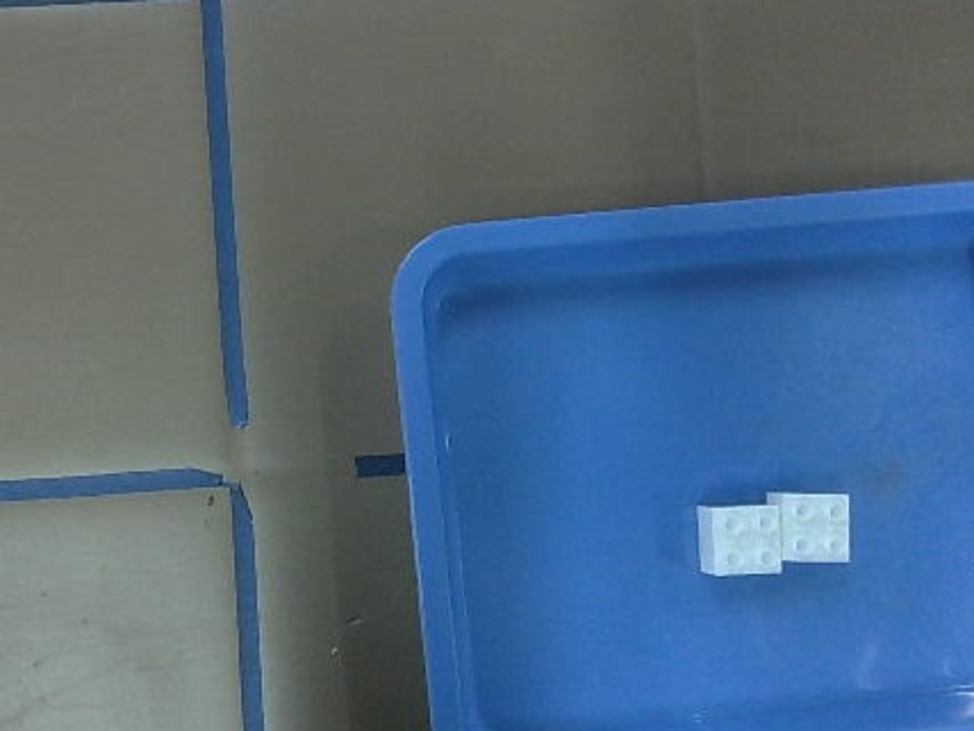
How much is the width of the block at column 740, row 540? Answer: 1.4 in
